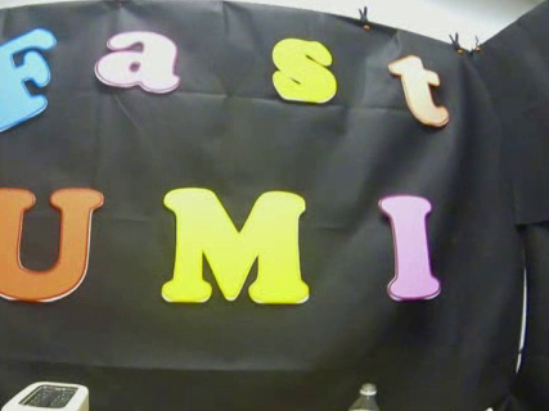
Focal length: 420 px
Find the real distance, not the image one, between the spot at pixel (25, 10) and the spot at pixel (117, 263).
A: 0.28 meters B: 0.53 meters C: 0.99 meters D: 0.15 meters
C
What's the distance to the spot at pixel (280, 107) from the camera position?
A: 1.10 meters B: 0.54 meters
A
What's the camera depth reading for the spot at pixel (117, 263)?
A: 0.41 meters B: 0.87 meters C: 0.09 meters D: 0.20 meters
B
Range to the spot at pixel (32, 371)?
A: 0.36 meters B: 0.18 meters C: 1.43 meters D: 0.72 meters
D
